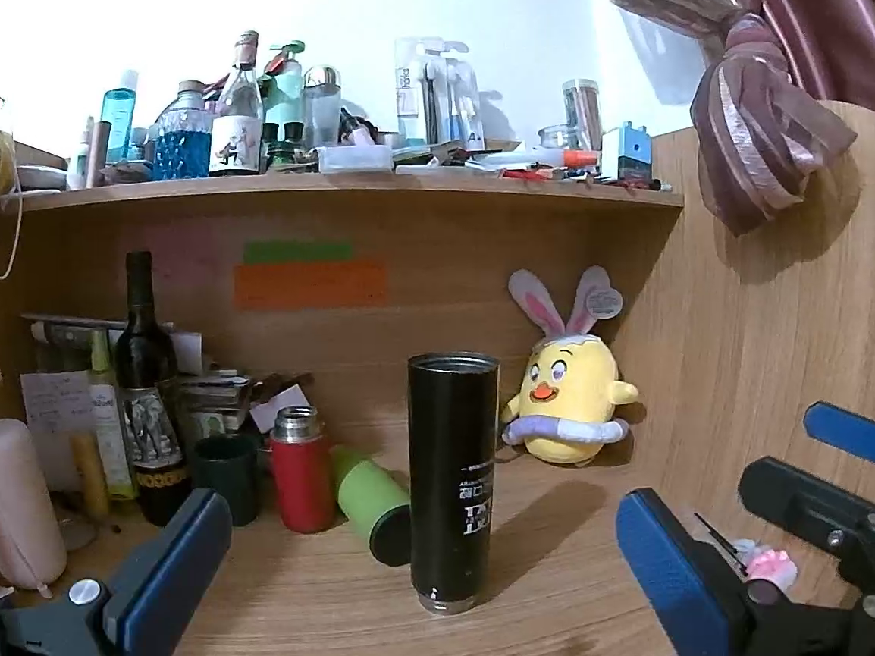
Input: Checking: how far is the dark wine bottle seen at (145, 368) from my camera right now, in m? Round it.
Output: roughly 0.41 m
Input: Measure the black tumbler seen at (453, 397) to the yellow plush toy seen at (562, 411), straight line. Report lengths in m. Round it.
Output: roughly 0.32 m
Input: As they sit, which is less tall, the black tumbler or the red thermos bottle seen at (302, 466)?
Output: the red thermos bottle
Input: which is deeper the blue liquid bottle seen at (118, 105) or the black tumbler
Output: the blue liquid bottle
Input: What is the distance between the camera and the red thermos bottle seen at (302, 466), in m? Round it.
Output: roughly 0.44 m
